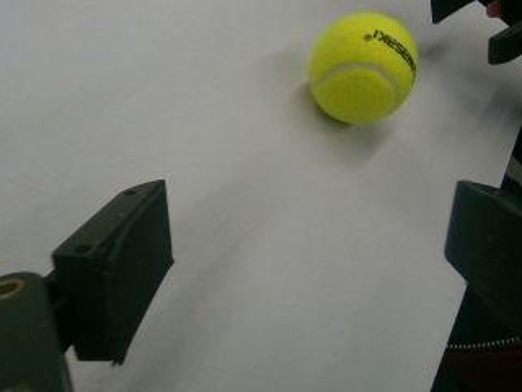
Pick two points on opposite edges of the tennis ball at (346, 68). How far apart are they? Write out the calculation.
Physical size ≈ 6.3 cm
Opposite edges: (309, 68), (416, 68)
Size in pixels = 416 − 309 = 107 px
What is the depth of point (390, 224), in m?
0.219
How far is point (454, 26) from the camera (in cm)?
39.1
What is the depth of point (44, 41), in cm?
18.9
